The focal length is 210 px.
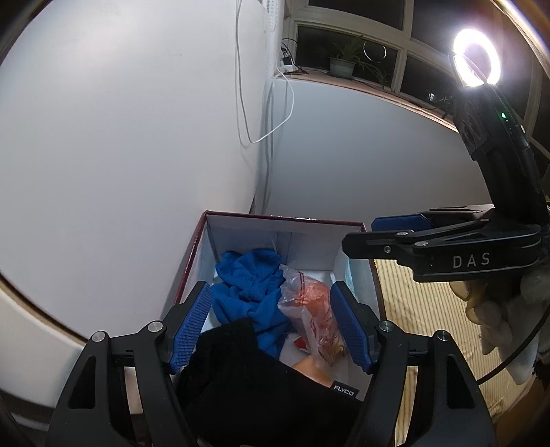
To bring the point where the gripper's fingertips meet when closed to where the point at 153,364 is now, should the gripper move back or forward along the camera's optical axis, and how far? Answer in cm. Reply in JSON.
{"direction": "back", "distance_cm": 8.1}

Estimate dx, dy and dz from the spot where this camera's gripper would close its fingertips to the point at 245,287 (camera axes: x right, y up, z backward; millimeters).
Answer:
(-27, -29, -97)

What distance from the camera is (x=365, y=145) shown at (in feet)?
1.810

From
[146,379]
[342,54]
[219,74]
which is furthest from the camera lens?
[342,54]

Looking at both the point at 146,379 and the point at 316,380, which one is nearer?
the point at 146,379

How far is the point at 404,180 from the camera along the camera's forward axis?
60.4 cm

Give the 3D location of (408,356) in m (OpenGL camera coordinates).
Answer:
(0.046, -0.043, -0.051)

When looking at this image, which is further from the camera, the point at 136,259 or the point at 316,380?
the point at 316,380

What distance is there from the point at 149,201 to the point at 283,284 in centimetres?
15.3

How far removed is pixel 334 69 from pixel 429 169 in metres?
0.717

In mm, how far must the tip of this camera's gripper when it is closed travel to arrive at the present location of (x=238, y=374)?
83

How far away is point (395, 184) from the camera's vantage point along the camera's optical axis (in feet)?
2.050

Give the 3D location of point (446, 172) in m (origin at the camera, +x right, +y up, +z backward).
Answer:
(0.617, 0.202, -0.540)

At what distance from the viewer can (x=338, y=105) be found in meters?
0.484

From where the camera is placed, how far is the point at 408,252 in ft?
0.290

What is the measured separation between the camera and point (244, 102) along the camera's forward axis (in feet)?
1.007

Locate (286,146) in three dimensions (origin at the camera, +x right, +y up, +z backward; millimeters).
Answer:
(46, 244, -598)

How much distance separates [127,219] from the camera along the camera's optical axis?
0.102 meters

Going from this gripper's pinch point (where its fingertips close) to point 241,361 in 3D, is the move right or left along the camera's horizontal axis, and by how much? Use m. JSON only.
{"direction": "left", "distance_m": 0.024}

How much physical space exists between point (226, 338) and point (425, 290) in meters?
0.300

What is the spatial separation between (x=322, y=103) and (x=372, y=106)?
0.457ft

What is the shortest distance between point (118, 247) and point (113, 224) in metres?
0.014

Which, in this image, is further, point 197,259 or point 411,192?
point 411,192

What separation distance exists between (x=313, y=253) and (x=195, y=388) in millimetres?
199

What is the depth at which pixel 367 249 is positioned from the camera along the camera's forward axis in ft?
0.407

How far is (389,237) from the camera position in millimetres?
111

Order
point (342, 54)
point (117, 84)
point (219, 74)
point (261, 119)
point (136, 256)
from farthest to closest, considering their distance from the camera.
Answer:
point (342, 54)
point (261, 119)
point (219, 74)
point (136, 256)
point (117, 84)
